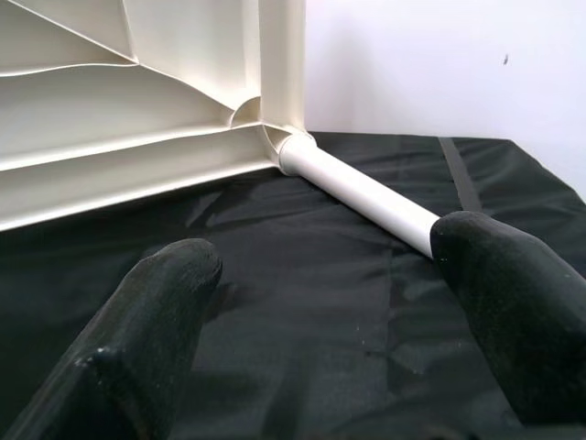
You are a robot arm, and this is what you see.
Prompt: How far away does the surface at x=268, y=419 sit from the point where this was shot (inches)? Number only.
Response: 7.6

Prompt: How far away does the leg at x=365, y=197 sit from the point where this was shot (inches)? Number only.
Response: 13.4

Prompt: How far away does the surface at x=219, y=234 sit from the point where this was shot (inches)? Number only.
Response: 13.3

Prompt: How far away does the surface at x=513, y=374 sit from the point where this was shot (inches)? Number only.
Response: 2.8

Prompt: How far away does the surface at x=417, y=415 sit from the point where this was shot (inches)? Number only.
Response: 7.3

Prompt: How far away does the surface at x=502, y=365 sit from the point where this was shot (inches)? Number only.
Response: 2.9

